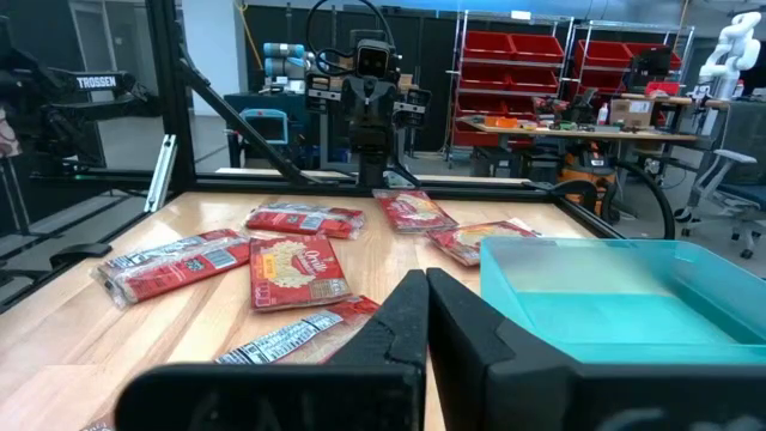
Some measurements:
Which way, and how far, should the hand shift sideways to be centered on the popcorn bag at (296,273) in cm?

That's 11.2 centimetres to the left.

What distance along the pointing axis separates the jaws from the popcorn bag at (296,273) in cm?

28.9 centimetres more.

